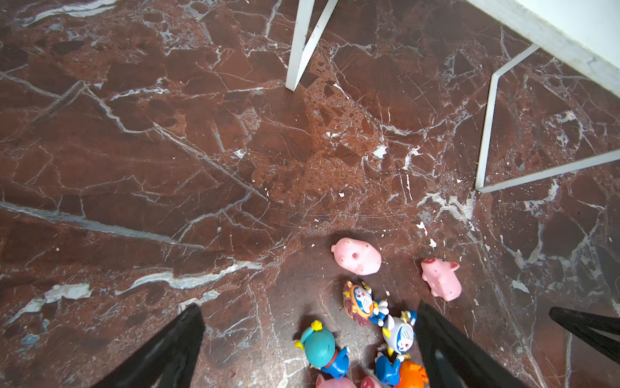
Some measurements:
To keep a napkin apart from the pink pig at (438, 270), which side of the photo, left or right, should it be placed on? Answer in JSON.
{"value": "left"}
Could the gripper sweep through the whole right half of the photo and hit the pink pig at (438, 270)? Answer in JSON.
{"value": "yes"}
